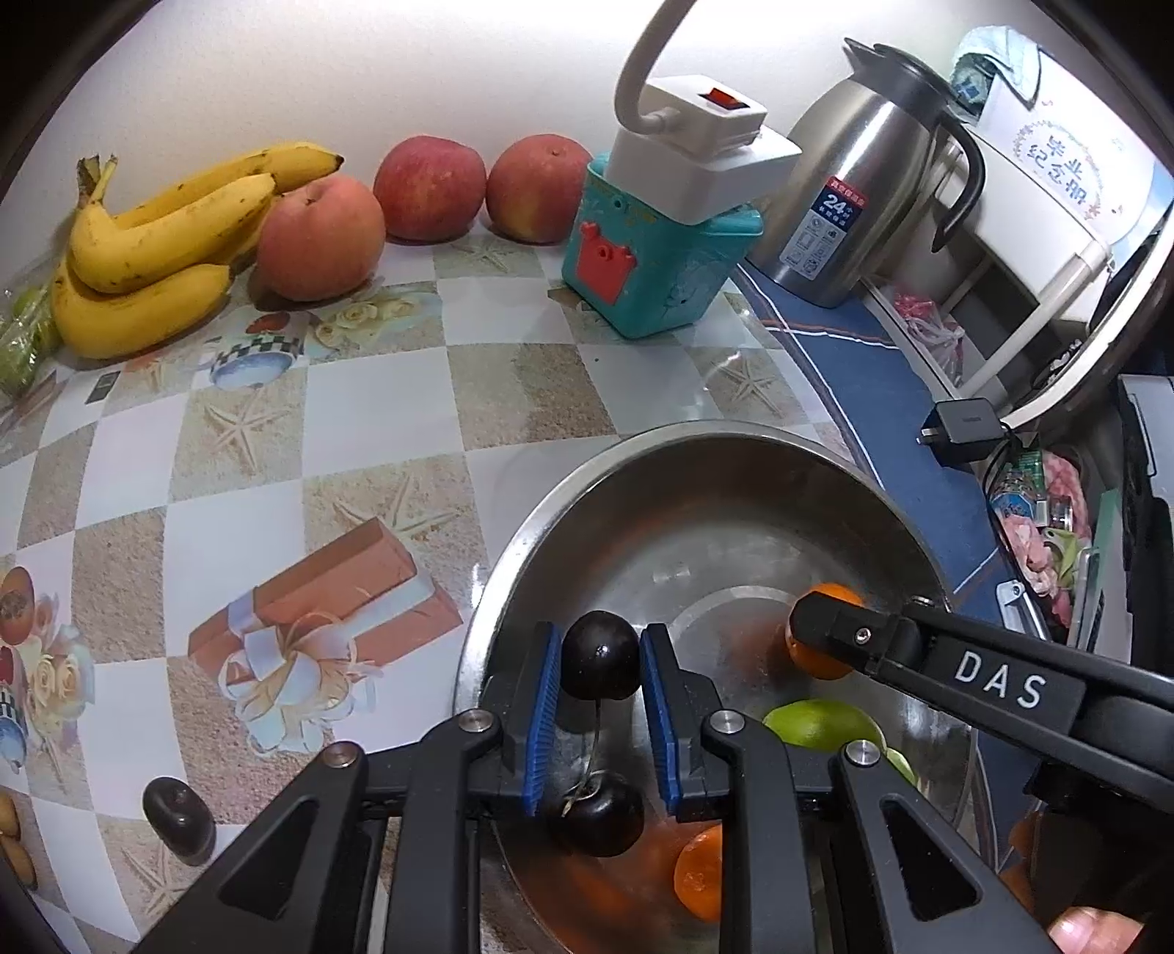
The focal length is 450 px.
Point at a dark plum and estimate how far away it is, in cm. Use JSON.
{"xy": [600, 654], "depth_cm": 12.0}
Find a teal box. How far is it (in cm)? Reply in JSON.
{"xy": [652, 257], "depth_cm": 18.5}
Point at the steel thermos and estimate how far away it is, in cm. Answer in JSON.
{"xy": [866, 191], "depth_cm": 24.0}
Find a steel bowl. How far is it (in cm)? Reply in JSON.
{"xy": [587, 478], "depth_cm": 14.4}
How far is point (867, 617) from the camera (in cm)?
11.8
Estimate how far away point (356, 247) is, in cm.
16.9
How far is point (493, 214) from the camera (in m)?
0.240
